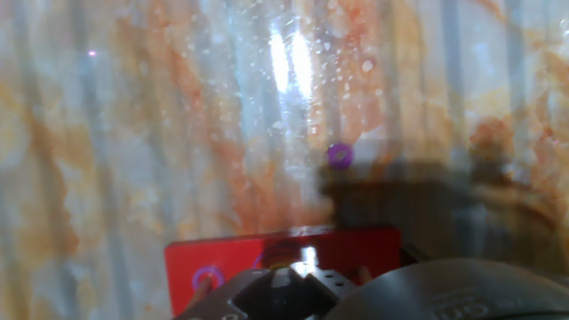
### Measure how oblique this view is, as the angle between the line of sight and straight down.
about 8°

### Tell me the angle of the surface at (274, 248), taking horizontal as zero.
about 41°

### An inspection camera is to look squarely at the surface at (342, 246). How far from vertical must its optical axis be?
about 4°

